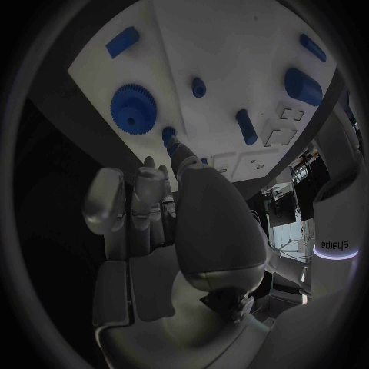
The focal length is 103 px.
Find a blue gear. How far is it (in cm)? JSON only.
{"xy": [131, 108], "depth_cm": 9.6}
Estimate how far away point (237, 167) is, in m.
0.25
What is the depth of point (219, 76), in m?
0.08
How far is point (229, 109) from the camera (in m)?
0.11
